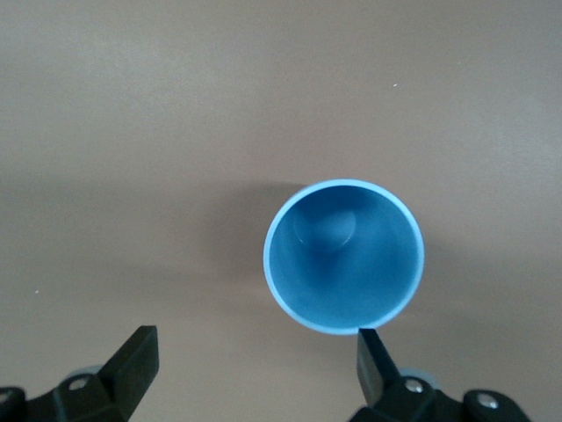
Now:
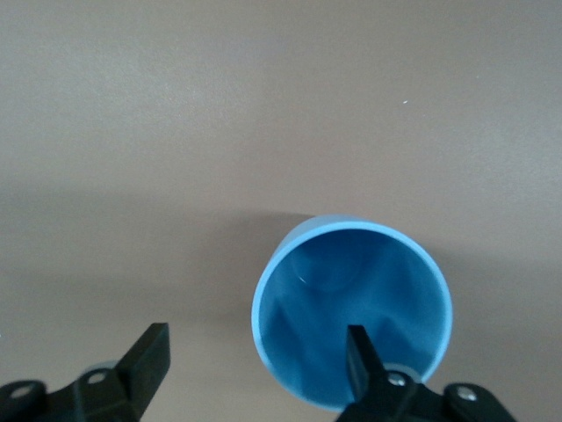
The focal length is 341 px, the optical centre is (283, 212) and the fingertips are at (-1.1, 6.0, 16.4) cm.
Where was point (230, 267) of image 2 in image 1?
[238, 233]
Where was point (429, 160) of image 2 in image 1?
[415, 136]
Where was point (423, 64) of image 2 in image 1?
[411, 52]
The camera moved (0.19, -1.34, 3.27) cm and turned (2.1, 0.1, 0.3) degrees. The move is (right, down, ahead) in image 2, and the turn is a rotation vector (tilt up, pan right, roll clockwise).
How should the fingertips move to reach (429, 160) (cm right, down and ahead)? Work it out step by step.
Match in image 1: (415, 136)
Lens distortion: small
Without the rotation = (415, 136) rotated by (-2.1, -0.1, -0.3) degrees = (413, 148)
Disparity in x = 413 - 429 = -16 px
Pixels from centre = 413 - 283 = 130 px
Depth = (focal length * move right - pixels from centre * move ahead) / disparity = (341 * 0.19 - 130 * 3.27) / (-16) = (64.79 - 425.1) / (-16) = -360.31 / (-16) = 22.5 cm
Right of the camera = (x - centre x) * depth / focal length = (429 - 283) * 22.5 / 341 = 9.6 cm
Down from the camera = (y - centre y) * depth / focal length = (160 - 212) * 22.5 / 341 = -3.4 cm
From the fingertips = (right, down, depth) - fingertips = (9.6, -3.4, 22.5) - (-1.1, 6.0, 16.4) = (10.7, -9.4, 6.1) cm
Would the fingertips close on that exact spot? no
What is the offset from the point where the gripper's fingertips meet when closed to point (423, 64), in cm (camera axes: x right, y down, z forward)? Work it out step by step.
Match in image 1: (411, 52)
Lens distortion: small
Without the rotation = (411, 52) rotated by (-2.1, -0.1, -0.3) degrees = (407, 66)
Disparity in x = 407 - 423 = -16 px
Pixels from centre = 407 - 283 = 124 px
Depth = (focal length * move right - pixels from centre * move ahead) / disparity = (341 * 0.19 - 124 * 3.27) / (-16) = (64.79 - 405.48) / (-16) = -340.69 / (-16) = 21.3 cm
Right of the camera = (x - centre x) * depth / focal length = (423 - 283) * 21.3 / 341 = 8.7 cm
Down from the camera = (y - centre y) * depth / focal length = (64 - 212) * 21.3 / 341 = -9.2 cm
From the fingertips = (right, down, depth) - fingertips = (8.7, -9.2, 21.3) - (-1.1, 6.0, 16.4) = (9.8, -15.2, 4.9) cm
Would the fingertips close on that exact spot? no
